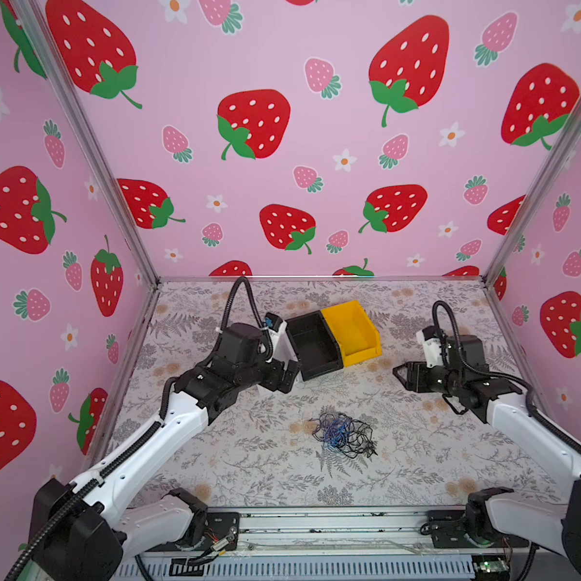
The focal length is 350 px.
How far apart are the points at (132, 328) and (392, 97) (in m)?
0.999
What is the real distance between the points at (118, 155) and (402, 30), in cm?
74.2
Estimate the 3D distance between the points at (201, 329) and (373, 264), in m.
0.617
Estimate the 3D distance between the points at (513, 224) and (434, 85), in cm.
51.7
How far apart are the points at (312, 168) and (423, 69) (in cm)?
33.9
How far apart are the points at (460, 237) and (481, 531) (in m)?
0.830
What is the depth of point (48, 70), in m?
0.756
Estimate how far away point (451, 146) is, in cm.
92.8
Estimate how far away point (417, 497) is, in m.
0.797
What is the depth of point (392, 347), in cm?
105.8
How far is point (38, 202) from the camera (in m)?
0.735
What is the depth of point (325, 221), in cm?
110.4
